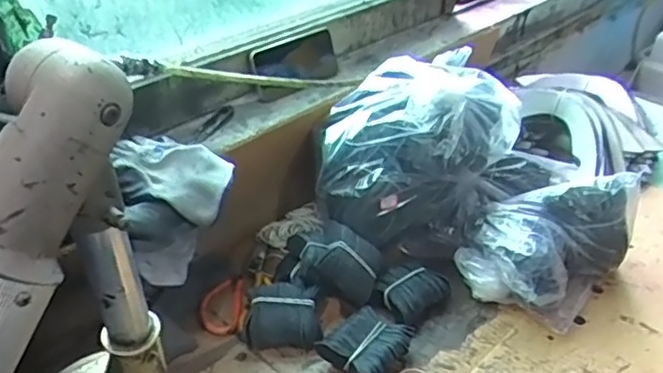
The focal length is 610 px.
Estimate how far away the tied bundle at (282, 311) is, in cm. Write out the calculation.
Endpoints: (241, 335), (322, 335)
Real size ≈ 9.8 cm
Size in the image = 322 − 241 = 81 px
Depth = focal length × real size / size in the image = 610 × 9.8 / 81 = 73.8 cm
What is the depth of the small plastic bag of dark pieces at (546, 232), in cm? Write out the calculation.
Endpoints: (453, 261), (636, 210)
Real size ≈ 24.7 cm
Size in the image = √((636 − 453)² + (261 − 210)²) = 190 px
Depth = focal length × real size / size in the image = 610 × 24.7 / 190 = 79.3 cm
